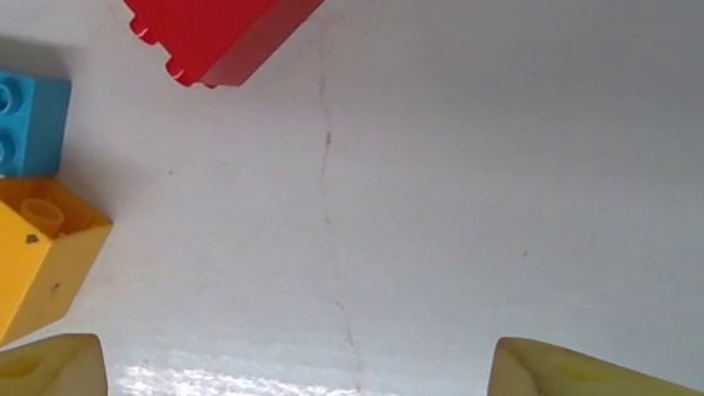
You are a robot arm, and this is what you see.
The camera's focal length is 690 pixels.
Operator: Would it be wrong to say the gripper is to the left of the yellow block @ column 23, row 244 in the wrist camera image?
Robot: yes
Operator: From the camera's view, if a tape measure were pulled out from the yellow block @ column 23, row 244 to reach the gripper, which way would it extend, left or right?
Robot: right
